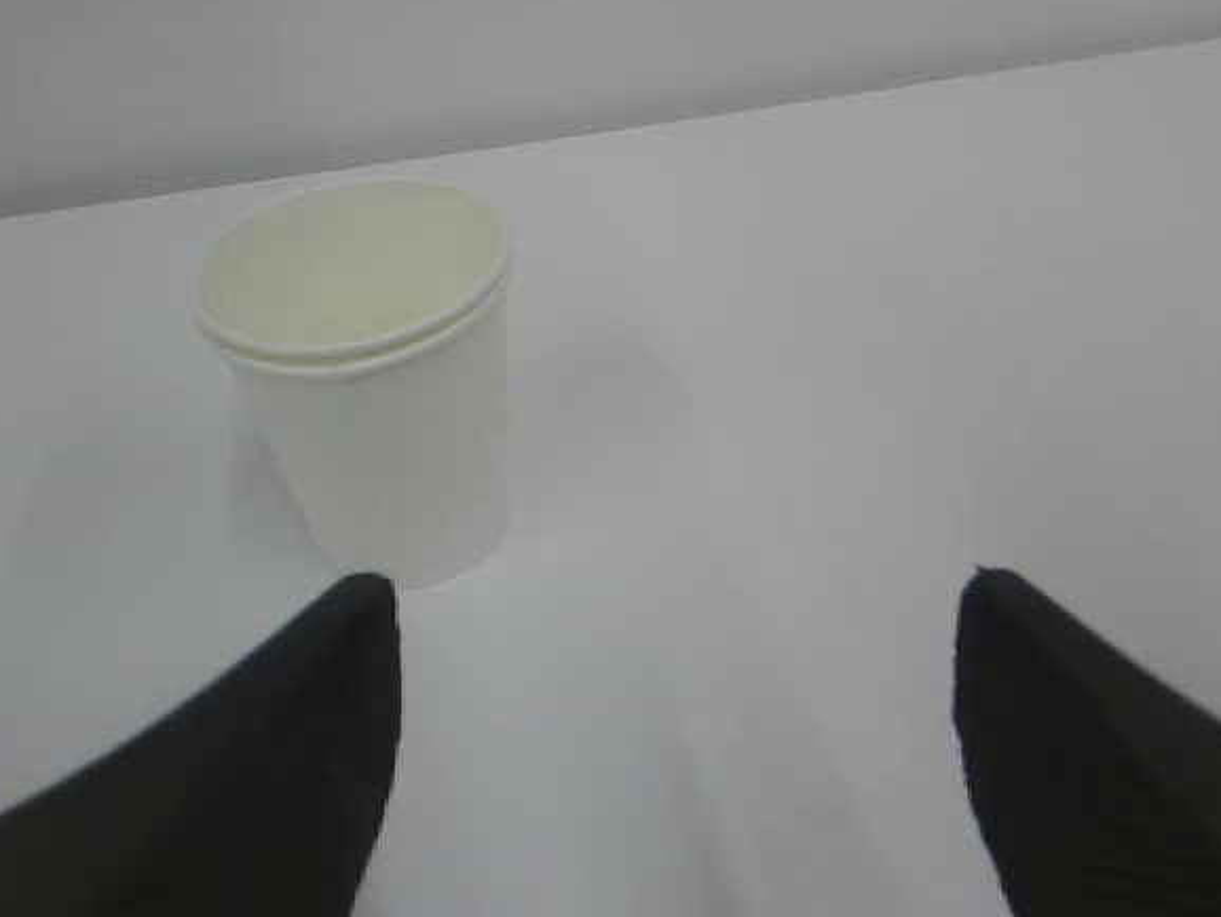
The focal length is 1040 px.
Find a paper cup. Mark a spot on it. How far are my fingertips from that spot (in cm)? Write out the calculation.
Where the fingertips would meet: pixel (678, 649), depth ≈ 12.0 cm
Paper cup: pixel (351, 303), depth ≈ 27.4 cm
Forward = object depth − fingertip depth = 27.4 − 12.0 = 15.4 cm
Right of the fingertips ≈ -8.3 cm
Down from the fingertips ≈ -5.1 cm
Total distance = √(forward² + right² + down²) = √(15.4² + (-8.3)² + (-5.1)²) = 18.2 cm
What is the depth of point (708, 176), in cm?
45.2
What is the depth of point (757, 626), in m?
0.26
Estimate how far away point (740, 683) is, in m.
0.25
